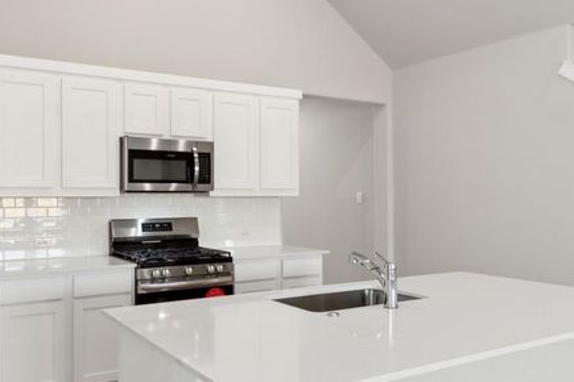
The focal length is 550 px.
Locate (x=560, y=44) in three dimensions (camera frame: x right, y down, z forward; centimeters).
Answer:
(213, -116, 465)

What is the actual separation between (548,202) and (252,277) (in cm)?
248

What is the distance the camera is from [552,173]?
4.71 meters

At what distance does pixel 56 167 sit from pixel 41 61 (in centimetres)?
71

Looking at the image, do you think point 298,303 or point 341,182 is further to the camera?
point 341,182

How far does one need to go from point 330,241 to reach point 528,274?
95.0 inches

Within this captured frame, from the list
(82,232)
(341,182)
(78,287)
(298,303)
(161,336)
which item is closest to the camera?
(161,336)

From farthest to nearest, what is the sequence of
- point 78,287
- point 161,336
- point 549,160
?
1. point 549,160
2. point 78,287
3. point 161,336

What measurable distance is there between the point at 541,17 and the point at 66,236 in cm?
408

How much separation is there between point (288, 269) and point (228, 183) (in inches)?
33.4

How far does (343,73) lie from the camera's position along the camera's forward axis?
582 centimetres

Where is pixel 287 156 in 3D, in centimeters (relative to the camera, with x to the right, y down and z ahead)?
(-2, -31, 485)

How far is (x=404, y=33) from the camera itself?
5565 millimetres

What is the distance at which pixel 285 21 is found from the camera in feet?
17.7

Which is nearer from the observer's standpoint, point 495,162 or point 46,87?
point 46,87

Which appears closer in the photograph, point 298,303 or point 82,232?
point 298,303

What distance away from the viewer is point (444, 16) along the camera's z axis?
5132 mm

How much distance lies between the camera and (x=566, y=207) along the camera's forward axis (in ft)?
15.2

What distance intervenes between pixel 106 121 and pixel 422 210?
3391 mm

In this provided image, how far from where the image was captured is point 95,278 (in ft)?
11.2

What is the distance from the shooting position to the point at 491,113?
5.16 metres

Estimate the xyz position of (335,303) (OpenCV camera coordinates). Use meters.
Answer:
(0.21, 0.52, 2.55)

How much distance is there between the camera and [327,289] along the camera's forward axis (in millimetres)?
2592
